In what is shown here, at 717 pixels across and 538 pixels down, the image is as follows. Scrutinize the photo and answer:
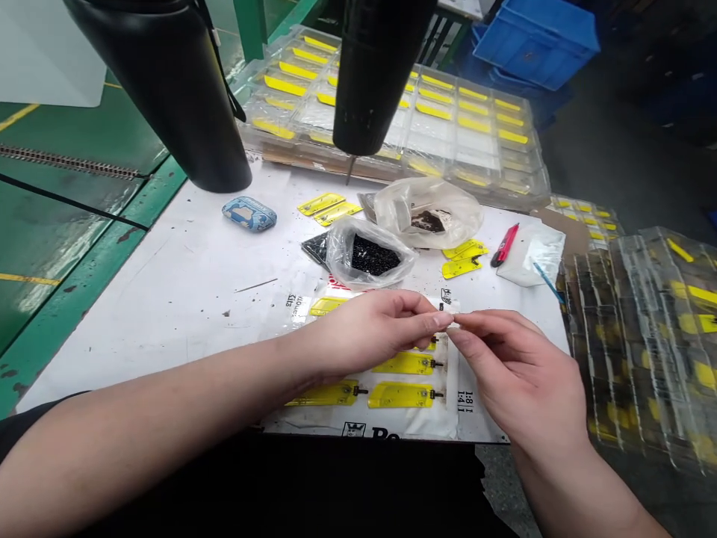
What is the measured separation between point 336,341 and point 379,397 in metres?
0.160

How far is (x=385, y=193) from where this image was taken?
12.75 inches

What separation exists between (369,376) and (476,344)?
0.443 ft

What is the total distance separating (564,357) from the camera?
0.183 m

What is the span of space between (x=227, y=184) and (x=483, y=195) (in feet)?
1.378

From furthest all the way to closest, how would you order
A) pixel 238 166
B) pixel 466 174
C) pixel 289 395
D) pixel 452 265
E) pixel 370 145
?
pixel 466 174 > pixel 452 265 > pixel 238 166 > pixel 289 395 > pixel 370 145

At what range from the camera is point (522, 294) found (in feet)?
1.221

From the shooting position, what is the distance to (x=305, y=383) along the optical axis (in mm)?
178

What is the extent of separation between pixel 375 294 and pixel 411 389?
17.6cm

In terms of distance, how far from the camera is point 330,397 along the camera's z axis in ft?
0.835

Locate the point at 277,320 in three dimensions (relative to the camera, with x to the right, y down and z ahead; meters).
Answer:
(-0.095, 0.079, 0.277)

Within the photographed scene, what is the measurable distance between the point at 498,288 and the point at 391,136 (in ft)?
1.223

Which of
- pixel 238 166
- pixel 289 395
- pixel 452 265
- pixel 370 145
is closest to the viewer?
pixel 370 145

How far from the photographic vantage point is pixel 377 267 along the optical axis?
0.326 m

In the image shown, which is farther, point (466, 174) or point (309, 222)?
point (466, 174)

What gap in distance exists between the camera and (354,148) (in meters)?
0.150

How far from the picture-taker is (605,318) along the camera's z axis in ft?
1.289

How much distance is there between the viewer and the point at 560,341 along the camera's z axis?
1.157 ft

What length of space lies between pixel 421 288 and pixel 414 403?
0.182m

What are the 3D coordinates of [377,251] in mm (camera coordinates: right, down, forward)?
(27, -33, 335)

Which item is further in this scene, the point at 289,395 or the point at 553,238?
the point at 553,238

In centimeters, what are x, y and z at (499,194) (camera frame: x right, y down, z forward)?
(25.7, -18.1, 42.2)

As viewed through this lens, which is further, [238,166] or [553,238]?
[553,238]
